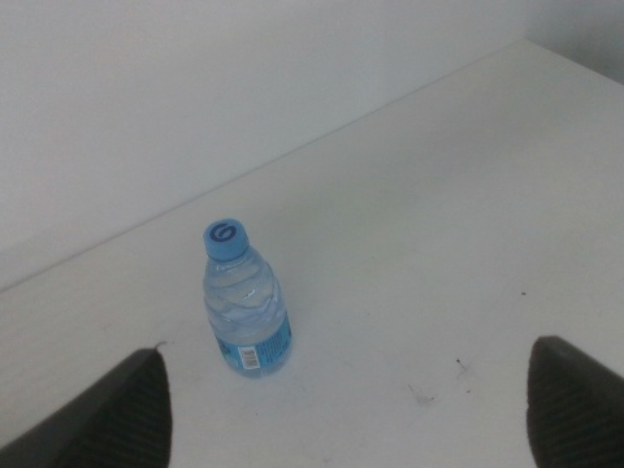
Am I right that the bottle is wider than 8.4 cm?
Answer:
no
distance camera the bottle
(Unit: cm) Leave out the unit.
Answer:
46.2
